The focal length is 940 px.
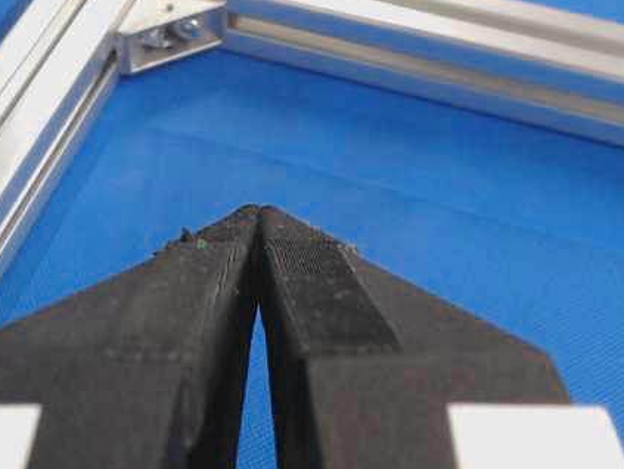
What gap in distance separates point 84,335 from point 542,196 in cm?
24.2

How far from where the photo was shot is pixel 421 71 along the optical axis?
1.043ft

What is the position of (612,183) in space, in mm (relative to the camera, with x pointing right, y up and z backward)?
(98, 17, -312)

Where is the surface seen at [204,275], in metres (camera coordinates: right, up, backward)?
(-0.012, -0.005, -0.108)

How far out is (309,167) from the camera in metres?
0.300

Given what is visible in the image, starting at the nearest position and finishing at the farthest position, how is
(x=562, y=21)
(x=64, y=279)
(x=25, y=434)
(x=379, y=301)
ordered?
(x=25, y=434) → (x=379, y=301) → (x=64, y=279) → (x=562, y=21)

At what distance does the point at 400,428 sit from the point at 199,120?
0.812 feet

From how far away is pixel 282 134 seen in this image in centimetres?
30.8

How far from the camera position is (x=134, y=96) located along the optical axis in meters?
0.310

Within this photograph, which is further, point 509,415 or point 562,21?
point 562,21

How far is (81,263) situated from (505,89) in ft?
0.496

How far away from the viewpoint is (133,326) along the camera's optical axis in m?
0.086

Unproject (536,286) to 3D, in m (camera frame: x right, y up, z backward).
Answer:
(0.066, -0.015, -0.282)

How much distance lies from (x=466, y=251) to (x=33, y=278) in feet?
0.420

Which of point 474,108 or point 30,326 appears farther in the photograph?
point 474,108

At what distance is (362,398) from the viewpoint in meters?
0.072

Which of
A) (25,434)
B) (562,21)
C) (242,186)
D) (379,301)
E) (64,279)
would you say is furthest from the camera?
(562,21)

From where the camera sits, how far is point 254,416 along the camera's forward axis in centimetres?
24.1

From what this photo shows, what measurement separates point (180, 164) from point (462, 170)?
9.1 cm

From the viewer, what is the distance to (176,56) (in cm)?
31.7

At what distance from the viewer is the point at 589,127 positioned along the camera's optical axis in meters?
0.319

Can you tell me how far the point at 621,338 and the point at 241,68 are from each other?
0.496 feet

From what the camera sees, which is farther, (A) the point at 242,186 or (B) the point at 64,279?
(A) the point at 242,186
